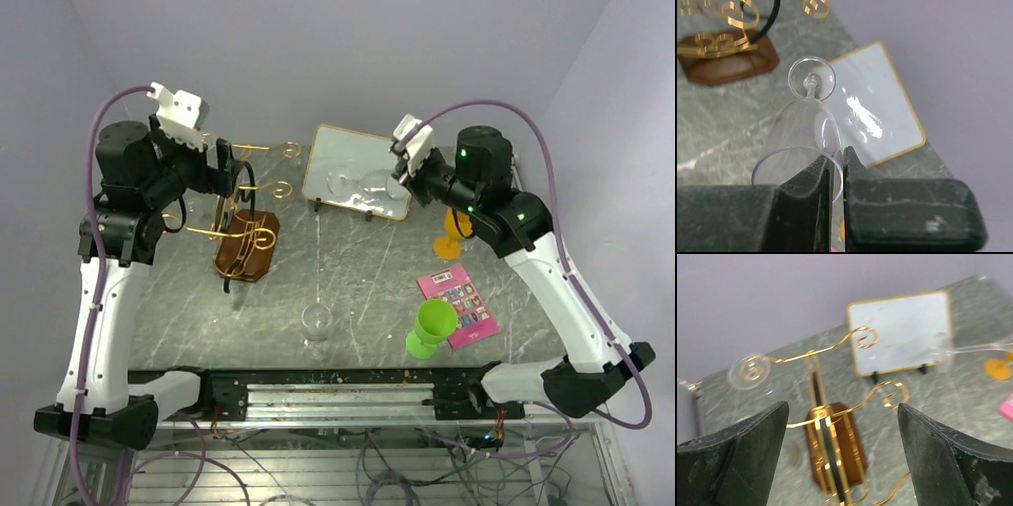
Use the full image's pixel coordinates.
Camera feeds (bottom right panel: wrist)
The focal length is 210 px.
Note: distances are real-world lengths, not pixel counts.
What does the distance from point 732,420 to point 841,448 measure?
322 mm

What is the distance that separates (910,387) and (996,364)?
28.0cm

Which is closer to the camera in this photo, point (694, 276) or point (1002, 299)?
point (694, 276)

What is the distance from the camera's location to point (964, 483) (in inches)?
2.73

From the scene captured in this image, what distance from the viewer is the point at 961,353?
2.124 ft

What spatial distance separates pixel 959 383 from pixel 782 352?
1.845ft

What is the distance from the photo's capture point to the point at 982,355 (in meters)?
0.64

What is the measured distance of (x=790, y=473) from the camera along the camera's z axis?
508 mm

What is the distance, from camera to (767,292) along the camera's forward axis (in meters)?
0.53

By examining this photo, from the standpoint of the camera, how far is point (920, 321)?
1.947ft

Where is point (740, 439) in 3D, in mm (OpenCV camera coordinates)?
(-45, 25, 88)

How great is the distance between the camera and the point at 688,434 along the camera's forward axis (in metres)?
0.56

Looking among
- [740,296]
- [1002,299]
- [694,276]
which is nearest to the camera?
[694,276]

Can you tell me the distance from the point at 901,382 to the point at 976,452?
558mm

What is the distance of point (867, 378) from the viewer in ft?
2.05

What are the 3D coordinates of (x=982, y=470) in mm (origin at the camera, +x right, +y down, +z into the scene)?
(41, 27, 61)

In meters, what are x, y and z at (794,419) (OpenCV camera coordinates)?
(-0.140, 0.107, 0.575)

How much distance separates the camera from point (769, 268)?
482mm

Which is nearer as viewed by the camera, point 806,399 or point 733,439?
point 733,439

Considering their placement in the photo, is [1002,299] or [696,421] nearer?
[696,421]

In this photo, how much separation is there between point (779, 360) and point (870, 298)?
14.49 inches

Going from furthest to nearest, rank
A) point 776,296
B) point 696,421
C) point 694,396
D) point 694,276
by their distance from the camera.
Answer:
point 694,396
point 696,421
point 776,296
point 694,276

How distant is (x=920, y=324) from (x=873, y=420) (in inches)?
12.08
